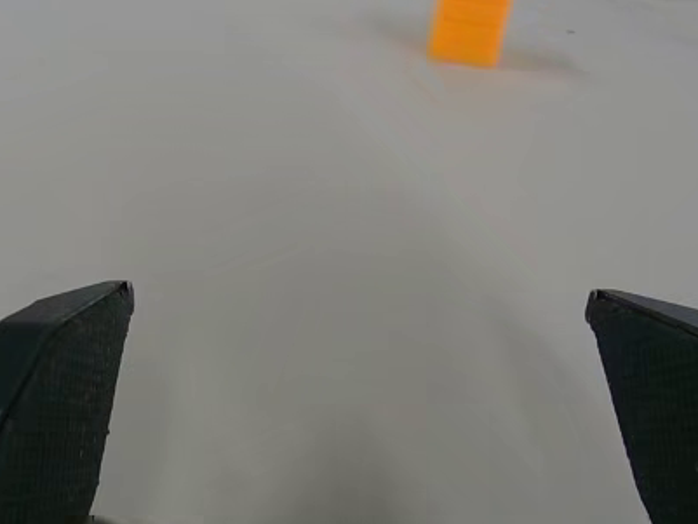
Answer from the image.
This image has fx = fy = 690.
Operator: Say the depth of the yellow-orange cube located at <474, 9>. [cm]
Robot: around 30.7 cm
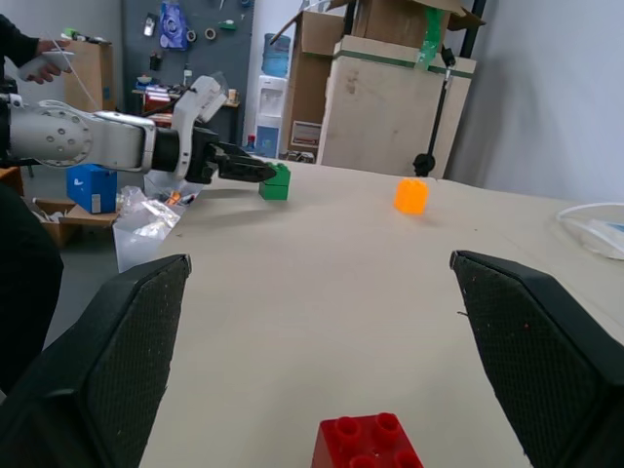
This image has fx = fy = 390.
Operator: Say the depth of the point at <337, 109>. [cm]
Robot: around 125.3 cm
